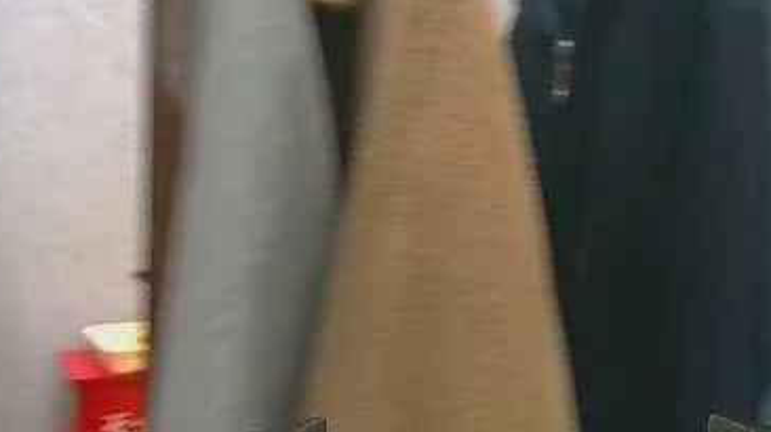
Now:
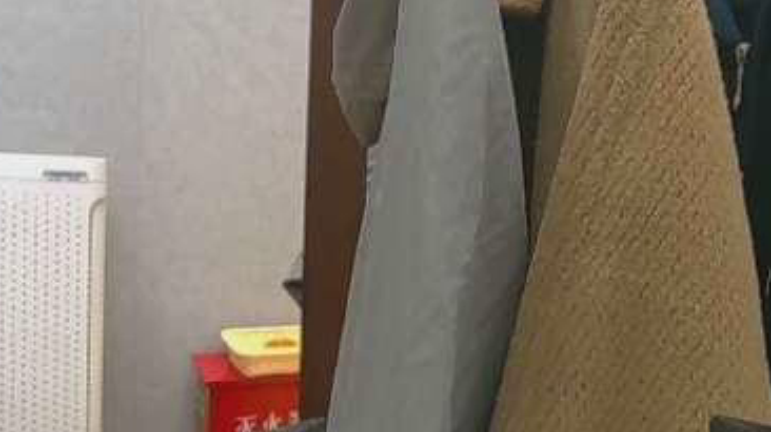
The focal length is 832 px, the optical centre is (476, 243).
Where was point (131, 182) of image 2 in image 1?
out of view
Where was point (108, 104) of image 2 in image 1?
out of view
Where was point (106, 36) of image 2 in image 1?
out of view
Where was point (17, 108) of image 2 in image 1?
out of view
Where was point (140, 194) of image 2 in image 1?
out of view
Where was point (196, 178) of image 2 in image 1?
[59, 170]
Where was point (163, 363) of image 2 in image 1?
[25, 362]
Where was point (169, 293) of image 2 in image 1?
[31, 290]
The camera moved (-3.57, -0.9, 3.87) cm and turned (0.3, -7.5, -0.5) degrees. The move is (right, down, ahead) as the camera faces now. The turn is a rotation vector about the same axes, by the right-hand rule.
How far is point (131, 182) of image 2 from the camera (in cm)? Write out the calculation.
Match in image 1: out of view, so can't triangulate
Depth by eye ~ 184.9 cm
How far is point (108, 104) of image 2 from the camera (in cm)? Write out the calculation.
Match in image 1: out of view, so can't triangulate
Depth by eye ~ 181.1 cm
